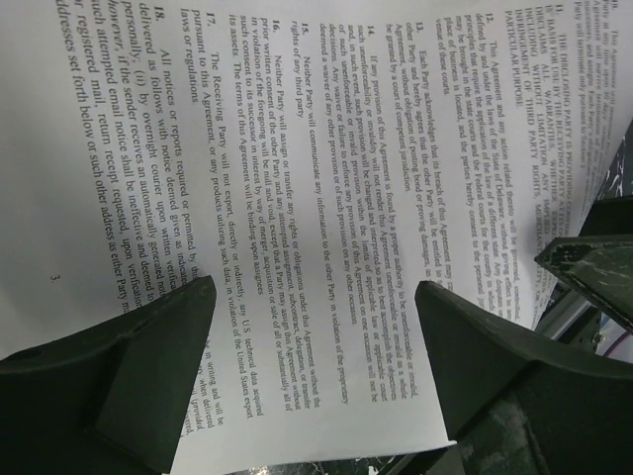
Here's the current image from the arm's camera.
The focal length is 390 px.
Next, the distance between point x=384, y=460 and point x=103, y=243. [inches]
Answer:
About 8.9 inches
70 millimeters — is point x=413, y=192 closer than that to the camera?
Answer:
No
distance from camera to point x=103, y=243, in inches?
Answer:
About 4.9 inches
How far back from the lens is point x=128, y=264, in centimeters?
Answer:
About 13.1 centimeters
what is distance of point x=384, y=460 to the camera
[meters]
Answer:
About 0.256 meters
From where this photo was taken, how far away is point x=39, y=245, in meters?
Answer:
About 0.116 meters
